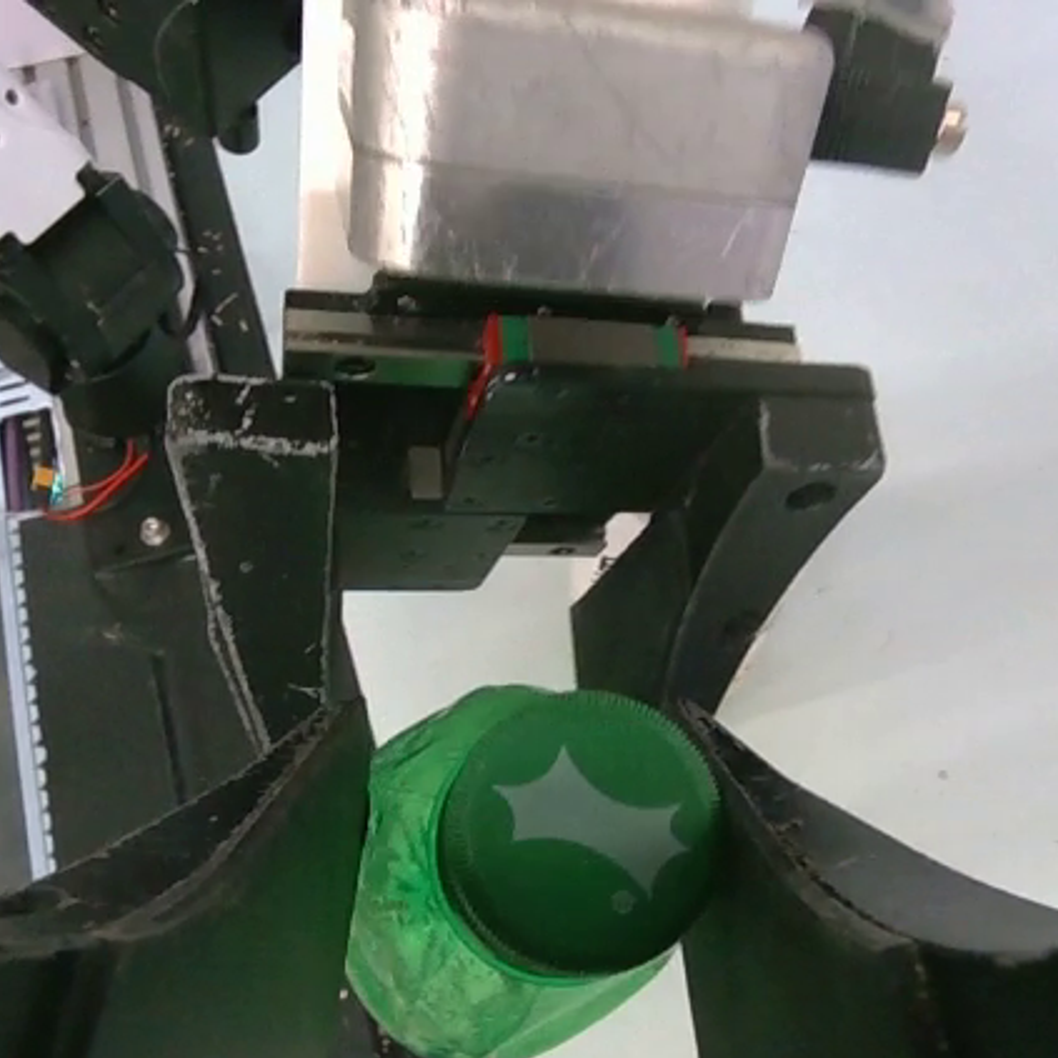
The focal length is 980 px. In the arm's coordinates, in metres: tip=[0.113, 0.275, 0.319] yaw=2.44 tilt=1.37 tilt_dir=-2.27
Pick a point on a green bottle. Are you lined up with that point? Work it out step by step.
Green bottle: at (544, 824)
Spot straight below the gripper: (524, 973)
Gap right in the picture ≈ 0.004 m
Gap up in the picture ≈ -0.027 m (measured in the arm's xy plane; from this camera angle, the point appears above the landing spot)
Picture right, in the arm's axes = (cos(yaw), sin(yaw)) = (cos(2.44), sin(2.44)) = (-0.764, 0.645)
Picture up, in the arm's axes = (-sin(yaw), cos(yaw)) = (-0.645, -0.764)
Move = gap right × picture right + gap up × picture up = 0.004 × (-0.764, 0.645) + (-0.027) × (-0.645, -0.764) = (0.014, 0.023) m
Goal = tip + move = (0.113, 0.275) + (0.014, 0.023) = (0.127, 0.298) m
Length of the move = √(0.014² + 0.023²) = 0.027 m
Lined up (within 0.02 m)? 0.027 ≥ 0.02, so no
